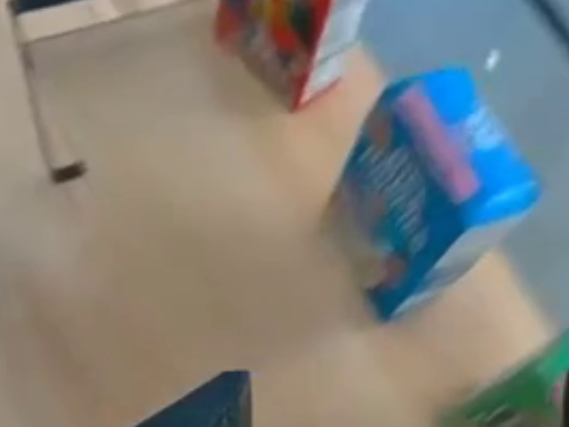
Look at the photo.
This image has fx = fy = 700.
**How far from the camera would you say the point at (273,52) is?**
In this image, the depth of the point at (273,52) is roughly 412 millimetres.

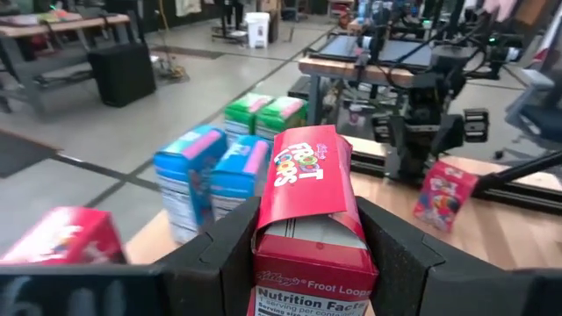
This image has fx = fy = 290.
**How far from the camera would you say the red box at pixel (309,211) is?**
In this image, the depth of the red box at pixel (309,211) is roughly 83 millimetres.

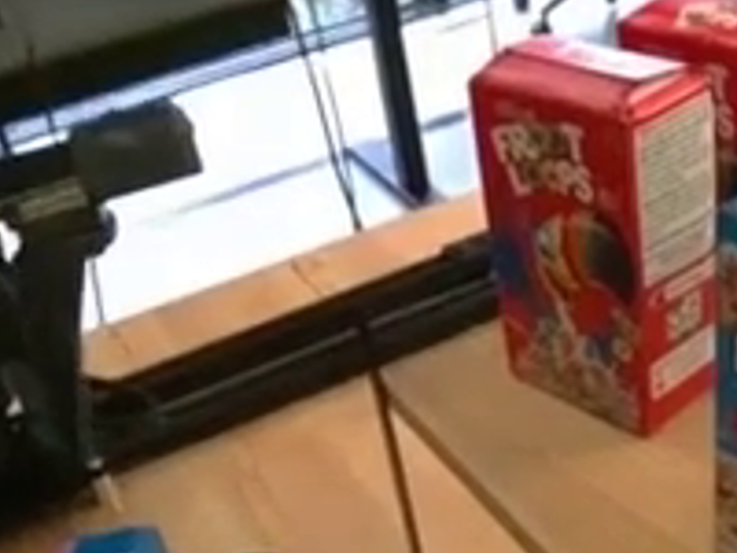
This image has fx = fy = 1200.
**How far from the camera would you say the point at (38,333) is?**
In this image, the depth of the point at (38,333) is roughly 365 millimetres.

